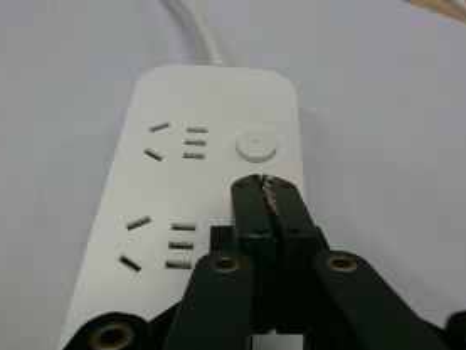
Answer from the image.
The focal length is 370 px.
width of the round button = 0.015 metres
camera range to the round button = 0.131 metres
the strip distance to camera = 0.124 metres
